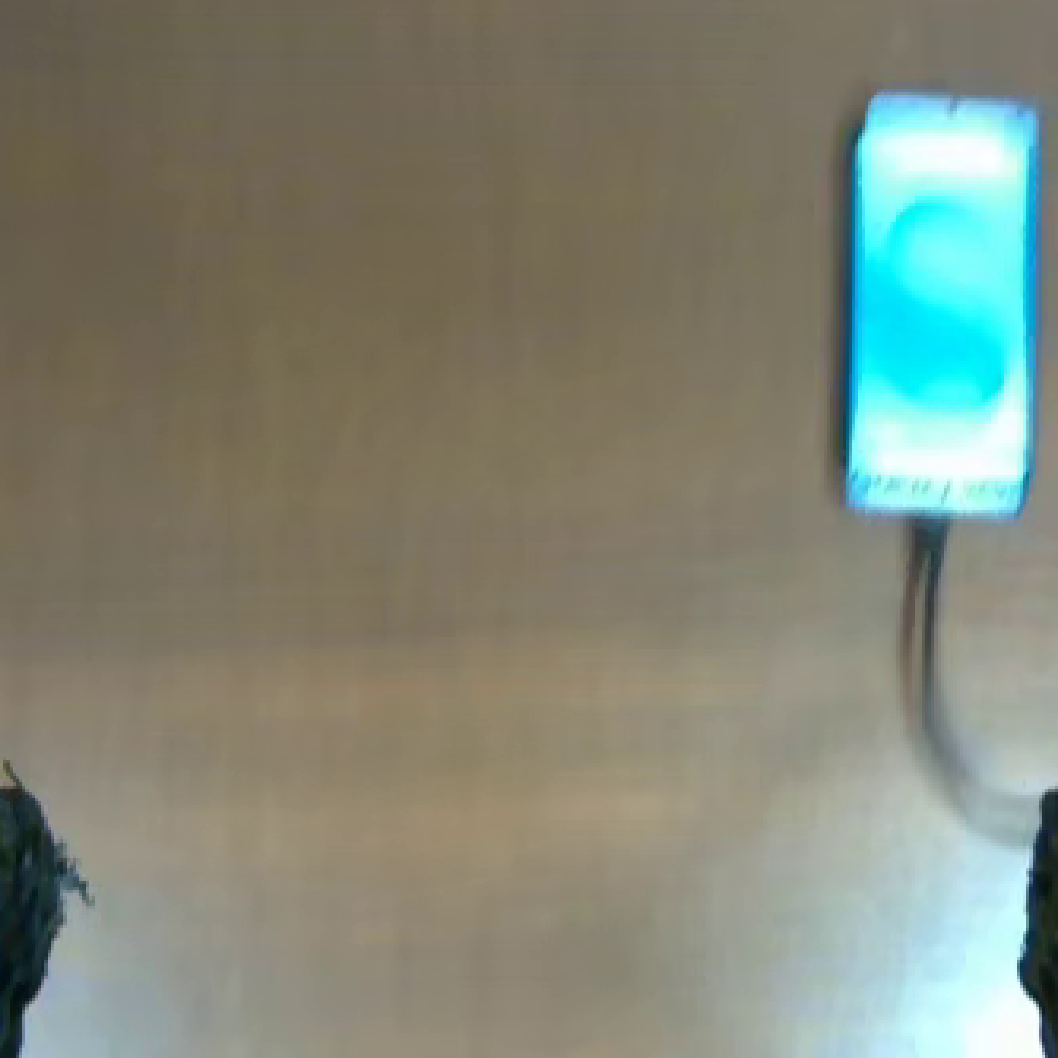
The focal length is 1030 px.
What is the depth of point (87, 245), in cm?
39.8
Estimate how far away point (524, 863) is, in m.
0.396
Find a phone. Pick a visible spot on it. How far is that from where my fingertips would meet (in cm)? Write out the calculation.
Where the fingertips would meet: pixel (552, 854), depth ≈ 9.5 cm
Phone: pixel (945, 245), depth ≈ 41.5 cm
Forward = object depth - fingertip depth = 41.5 - 9.5 = 32.0 cm
Right of the fingertips ≈ 15.6 cm
Down from the fingertips ≈ -13.3 cm
Total distance = √(forward² + right² + down²) = √(32.0² + 15.6² + (-13.3)²) = 38.0 cm
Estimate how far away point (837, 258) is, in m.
0.421
